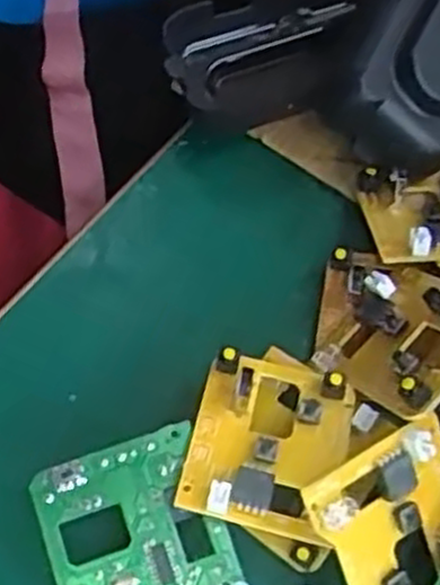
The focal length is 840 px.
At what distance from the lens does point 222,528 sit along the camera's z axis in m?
0.229

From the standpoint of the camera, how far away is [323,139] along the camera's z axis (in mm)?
292

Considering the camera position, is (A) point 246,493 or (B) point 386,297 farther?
(B) point 386,297

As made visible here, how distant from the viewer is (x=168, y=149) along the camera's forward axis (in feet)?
0.976

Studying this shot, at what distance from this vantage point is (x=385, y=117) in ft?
0.881

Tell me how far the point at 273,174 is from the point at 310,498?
12.9 cm

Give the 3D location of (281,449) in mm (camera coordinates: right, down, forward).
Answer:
(16, 41, 227)

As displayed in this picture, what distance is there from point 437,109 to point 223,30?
0.085 metres

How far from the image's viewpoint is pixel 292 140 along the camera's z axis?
0.967 ft

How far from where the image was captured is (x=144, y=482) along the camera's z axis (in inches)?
9.01

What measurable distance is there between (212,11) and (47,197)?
29.4 centimetres

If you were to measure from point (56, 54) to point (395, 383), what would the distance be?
1.092ft

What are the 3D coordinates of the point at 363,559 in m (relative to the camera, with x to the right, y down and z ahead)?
(0.035, 0.065, 0.214)

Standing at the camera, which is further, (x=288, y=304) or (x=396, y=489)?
(x=288, y=304)

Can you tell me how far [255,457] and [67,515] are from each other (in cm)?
5.2

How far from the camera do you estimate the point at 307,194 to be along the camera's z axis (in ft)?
0.965

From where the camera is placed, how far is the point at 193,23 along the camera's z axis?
29.6cm

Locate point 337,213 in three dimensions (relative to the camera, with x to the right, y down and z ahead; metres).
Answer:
(0.040, -0.027, 0.290)

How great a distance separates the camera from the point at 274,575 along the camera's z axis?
0.748ft
